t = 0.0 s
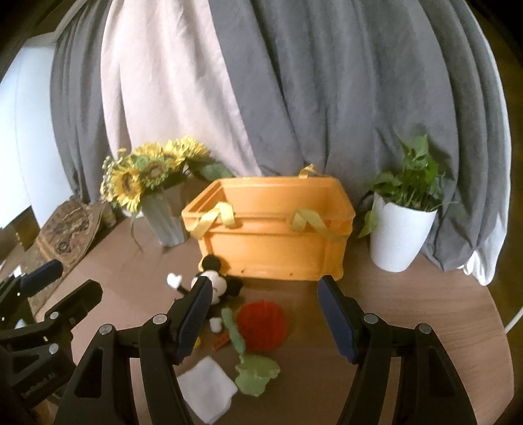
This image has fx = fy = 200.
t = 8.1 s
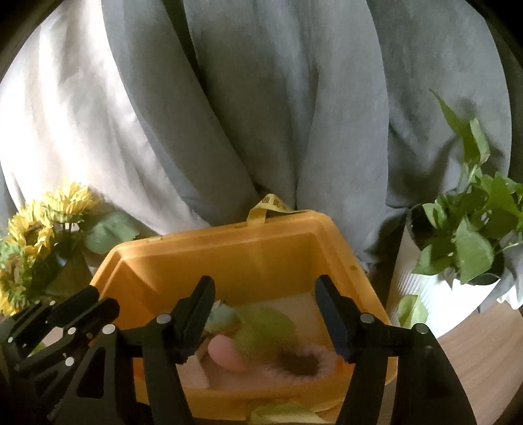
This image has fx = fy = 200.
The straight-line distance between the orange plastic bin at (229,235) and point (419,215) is 21.1 cm.
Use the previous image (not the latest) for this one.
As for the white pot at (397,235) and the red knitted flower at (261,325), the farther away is the white pot.
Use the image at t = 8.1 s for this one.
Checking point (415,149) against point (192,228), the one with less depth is point (415,149).
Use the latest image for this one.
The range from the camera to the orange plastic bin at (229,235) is 22.4 cm.
